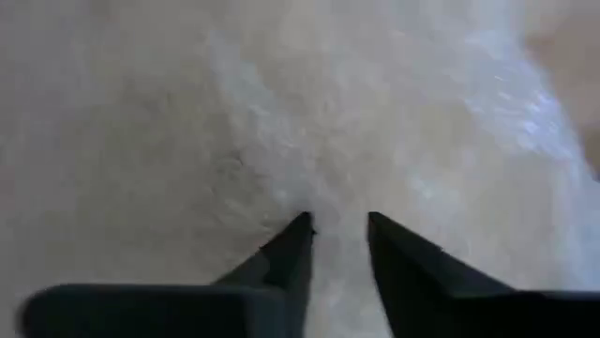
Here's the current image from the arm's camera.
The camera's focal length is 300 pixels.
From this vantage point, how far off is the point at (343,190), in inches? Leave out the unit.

4.7

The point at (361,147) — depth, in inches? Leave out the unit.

4.7

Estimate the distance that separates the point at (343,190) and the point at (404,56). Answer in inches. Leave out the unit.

2.4

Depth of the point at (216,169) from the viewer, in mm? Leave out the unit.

98

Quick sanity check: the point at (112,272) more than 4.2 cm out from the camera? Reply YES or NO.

YES

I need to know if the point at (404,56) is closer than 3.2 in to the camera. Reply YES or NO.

NO

